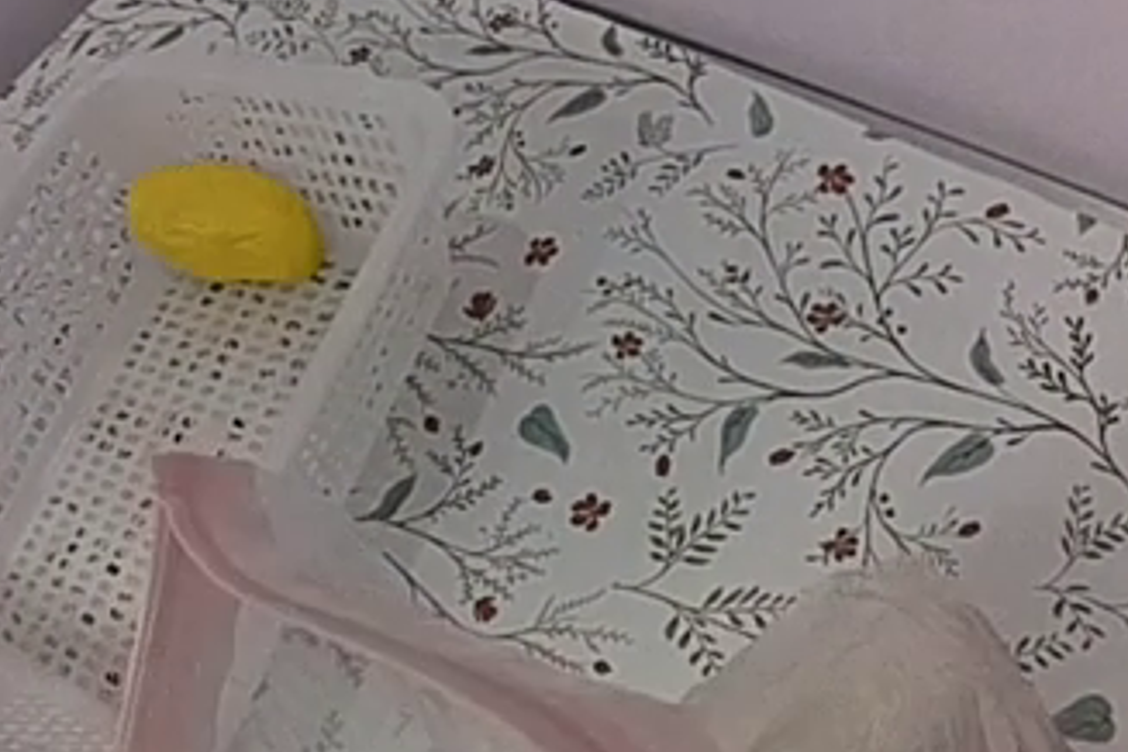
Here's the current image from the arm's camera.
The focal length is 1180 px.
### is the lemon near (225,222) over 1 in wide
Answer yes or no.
yes

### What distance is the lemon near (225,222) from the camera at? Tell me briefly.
Seen from the camera, the lemon near (225,222) lies at a depth of 562 mm.

